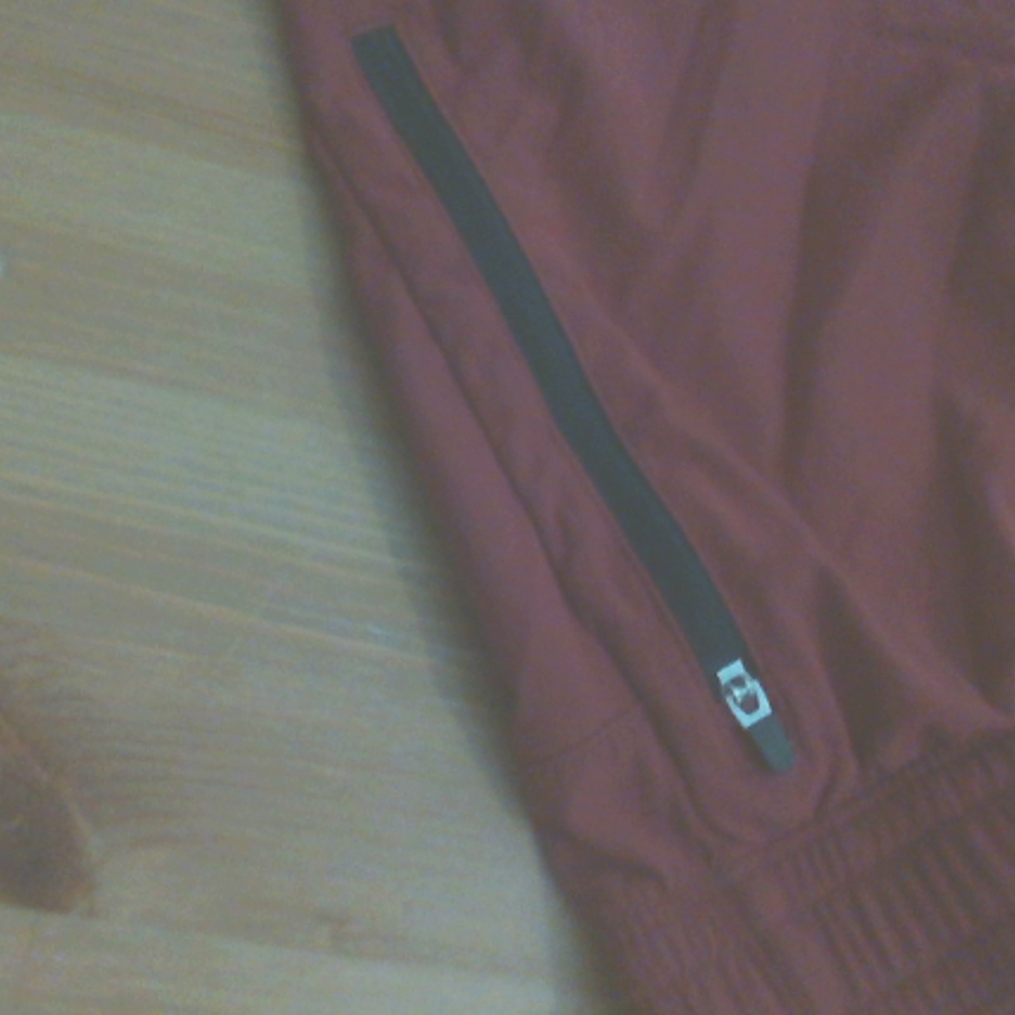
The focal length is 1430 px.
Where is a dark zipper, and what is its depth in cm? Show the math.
Pixel: (654, 535)
Opposite edges: (366, 34), (786, 767)
Span in the image = sqrt((786 - 366)^2 + (767 - 34)^2) = 845 px
Actual span: about 16.9 cm
Depth = focal length * actual span / span in the image = 1430 * 16.9 / 845 = 28.6 cm
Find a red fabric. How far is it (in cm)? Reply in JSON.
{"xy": [838, 157], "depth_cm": 30.8}
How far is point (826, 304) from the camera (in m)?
0.296
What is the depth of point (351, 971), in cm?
25.4
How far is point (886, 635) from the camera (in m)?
0.270
